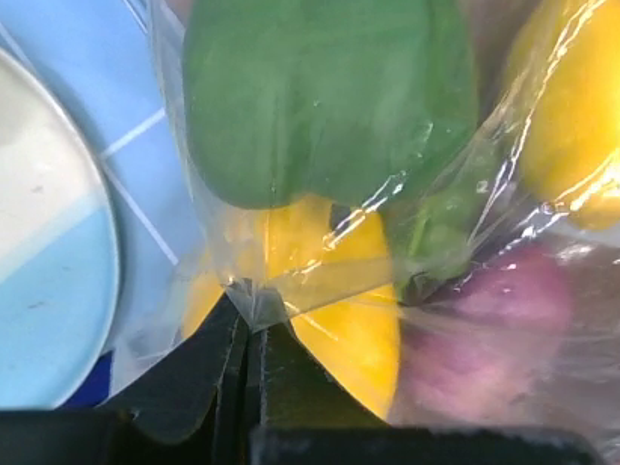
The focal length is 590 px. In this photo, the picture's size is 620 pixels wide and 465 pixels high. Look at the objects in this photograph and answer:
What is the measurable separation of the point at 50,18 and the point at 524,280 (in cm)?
20.8

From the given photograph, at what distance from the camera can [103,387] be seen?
0.919 feet

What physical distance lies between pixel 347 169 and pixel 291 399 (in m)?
0.114

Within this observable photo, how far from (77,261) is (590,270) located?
20.7 cm

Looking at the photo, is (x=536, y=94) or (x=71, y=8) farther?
(x=71, y=8)

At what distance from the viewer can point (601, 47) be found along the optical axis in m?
0.176

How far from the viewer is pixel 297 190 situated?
18.2cm

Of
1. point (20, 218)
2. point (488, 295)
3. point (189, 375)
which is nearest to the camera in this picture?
point (189, 375)

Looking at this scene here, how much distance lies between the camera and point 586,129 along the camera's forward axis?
178 mm

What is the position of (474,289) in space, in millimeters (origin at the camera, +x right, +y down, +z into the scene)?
(56, 19, 206)

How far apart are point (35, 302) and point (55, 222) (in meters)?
0.040

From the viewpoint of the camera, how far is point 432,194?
193mm

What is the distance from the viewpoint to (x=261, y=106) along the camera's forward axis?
179 millimetres

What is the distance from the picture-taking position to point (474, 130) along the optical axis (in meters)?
0.193

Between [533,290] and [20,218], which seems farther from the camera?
[20,218]

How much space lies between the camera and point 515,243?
203 mm

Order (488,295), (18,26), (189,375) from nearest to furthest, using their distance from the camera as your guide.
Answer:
1. (189,375)
2. (488,295)
3. (18,26)

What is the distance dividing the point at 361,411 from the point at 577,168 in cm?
13.8

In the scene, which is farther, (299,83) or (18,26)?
(18,26)

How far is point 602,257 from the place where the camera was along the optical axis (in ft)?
0.688

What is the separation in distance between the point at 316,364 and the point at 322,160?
0.325ft

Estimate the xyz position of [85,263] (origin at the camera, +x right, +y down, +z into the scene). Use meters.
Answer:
(-0.099, 0.014, 0.256)

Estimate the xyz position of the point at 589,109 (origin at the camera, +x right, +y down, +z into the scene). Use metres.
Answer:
(0.084, -0.037, 0.177)
